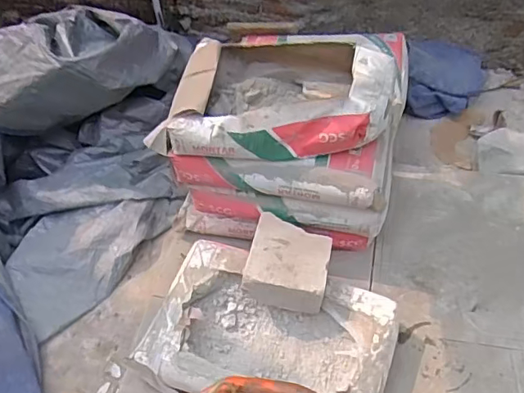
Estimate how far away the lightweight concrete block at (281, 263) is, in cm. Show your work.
Edges: (297, 226), (272, 306)
Physical span ~ 21.4 cm
Apparent span = sqrt((297 - 272)**2 + (306 - 226)**2) = 84 px
Focal length ~ 520 px
Depth = focal length * physical span / apparent span = 520 * 21.4 / 84 = 132.5 cm
